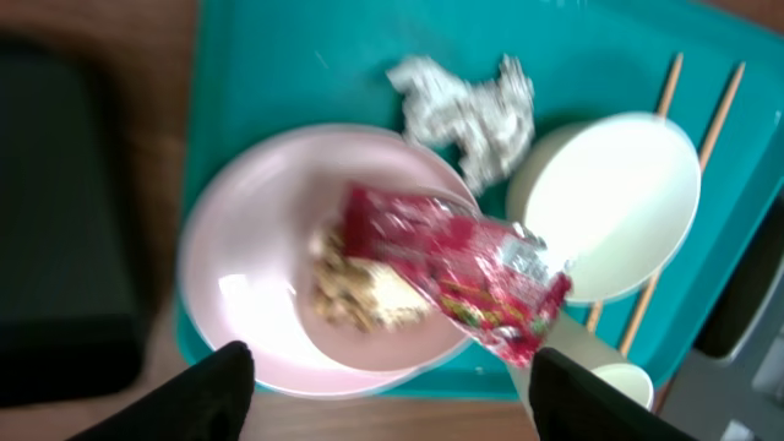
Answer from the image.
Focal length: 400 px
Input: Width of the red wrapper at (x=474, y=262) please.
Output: about 2.0 in
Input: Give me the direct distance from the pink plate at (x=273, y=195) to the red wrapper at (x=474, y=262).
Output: about 4.6 in
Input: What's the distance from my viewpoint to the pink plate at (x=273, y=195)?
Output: about 8.9 in
